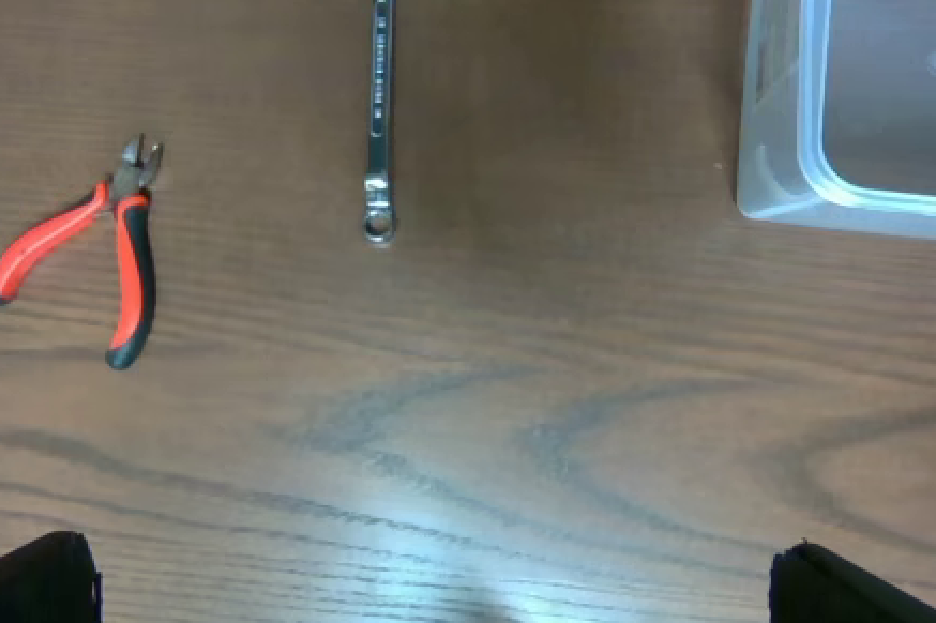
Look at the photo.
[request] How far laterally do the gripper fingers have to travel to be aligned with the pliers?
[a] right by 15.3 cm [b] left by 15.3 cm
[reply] [b]
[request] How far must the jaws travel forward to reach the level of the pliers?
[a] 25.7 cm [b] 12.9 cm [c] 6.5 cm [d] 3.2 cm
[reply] [a]
